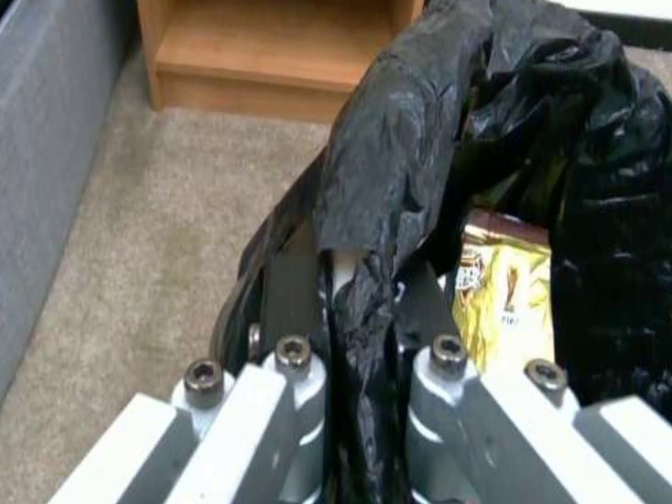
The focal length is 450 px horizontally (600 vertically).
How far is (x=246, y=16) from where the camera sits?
2.414 feet

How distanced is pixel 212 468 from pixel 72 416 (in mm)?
442

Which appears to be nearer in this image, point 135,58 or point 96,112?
point 96,112

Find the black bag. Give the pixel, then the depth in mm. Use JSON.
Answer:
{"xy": [449, 103], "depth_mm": 129}

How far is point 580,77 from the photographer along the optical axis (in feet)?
0.57

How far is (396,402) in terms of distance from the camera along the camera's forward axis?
0.329ft

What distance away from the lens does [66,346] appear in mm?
460

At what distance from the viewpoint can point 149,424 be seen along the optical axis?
0.247 feet

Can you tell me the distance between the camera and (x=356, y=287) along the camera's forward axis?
103 mm

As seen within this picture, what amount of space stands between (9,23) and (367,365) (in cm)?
52.9

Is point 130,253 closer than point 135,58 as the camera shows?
Yes

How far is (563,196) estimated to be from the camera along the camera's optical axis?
0.714 feet

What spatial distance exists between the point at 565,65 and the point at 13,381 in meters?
0.51

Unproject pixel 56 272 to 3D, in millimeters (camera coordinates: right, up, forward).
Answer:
(-328, -18, 500)

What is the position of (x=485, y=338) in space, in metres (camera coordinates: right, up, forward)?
(0.073, -0.032, 0.226)

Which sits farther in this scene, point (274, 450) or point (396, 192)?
point (396, 192)

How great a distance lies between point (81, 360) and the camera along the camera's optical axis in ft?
1.49

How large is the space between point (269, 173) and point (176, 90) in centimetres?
18.6
